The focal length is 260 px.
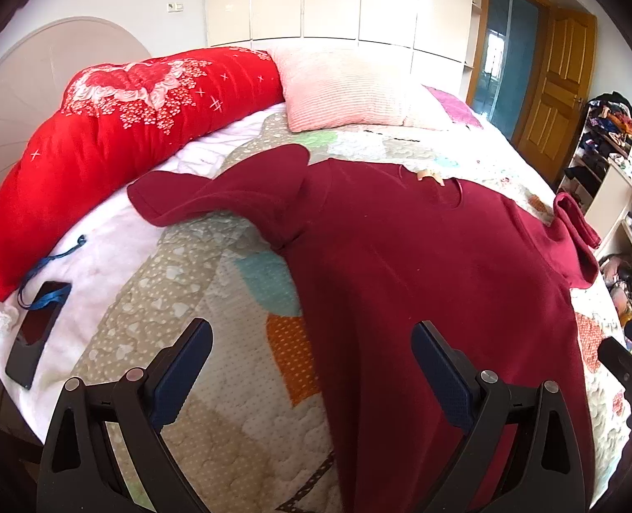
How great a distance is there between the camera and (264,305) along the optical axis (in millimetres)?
215

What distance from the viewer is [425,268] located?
0.23 meters

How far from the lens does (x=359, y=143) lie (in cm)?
43.6

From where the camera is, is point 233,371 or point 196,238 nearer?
point 233,371

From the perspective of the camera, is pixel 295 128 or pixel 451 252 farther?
pixel 295 128

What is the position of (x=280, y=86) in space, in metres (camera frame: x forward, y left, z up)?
(0.574, 0.094, 0.459)

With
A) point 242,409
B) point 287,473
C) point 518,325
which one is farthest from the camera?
point 518,325

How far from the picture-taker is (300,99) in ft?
1.43

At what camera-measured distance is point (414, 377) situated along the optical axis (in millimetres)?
158

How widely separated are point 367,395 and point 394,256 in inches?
5.37

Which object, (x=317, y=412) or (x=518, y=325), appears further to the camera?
(x=518, y=325)

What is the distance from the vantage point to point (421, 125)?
1.698ft

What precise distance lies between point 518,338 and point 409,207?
0.20 meters

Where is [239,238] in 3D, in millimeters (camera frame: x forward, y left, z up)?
(272, 84, 20)

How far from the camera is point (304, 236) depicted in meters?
0.25

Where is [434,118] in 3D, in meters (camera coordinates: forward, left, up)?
(0.505, -0.290, 0.334)

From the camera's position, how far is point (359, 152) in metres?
0.42

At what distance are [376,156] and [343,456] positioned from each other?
0.42 meters

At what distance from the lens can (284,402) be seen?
0.16m

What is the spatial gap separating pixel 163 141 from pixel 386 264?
1.340 feet

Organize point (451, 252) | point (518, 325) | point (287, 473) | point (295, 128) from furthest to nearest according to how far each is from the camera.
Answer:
point (295, 128) → point (451, 252) → point (518, 325) → point (287, 473)

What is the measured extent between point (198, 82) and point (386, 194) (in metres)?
0.42

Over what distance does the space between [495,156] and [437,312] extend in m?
0.52
